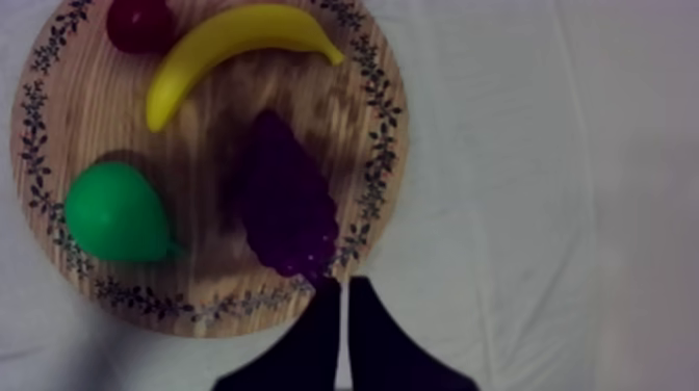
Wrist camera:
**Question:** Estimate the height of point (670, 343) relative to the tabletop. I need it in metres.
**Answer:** 0.107

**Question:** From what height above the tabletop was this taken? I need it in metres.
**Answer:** 0.292

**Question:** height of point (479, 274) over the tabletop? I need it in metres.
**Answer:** 0.000

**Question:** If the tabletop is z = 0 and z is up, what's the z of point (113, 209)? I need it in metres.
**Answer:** 0.053

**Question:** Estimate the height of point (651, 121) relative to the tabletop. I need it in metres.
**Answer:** 0.074

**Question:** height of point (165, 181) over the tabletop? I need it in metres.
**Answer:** 0.000

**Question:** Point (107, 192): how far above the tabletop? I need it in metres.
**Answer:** 0.053

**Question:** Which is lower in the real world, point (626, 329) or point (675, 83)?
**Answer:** point (626, 329)

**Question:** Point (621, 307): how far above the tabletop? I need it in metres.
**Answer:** 0.029

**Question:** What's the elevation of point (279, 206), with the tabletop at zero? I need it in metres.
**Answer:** 0.044

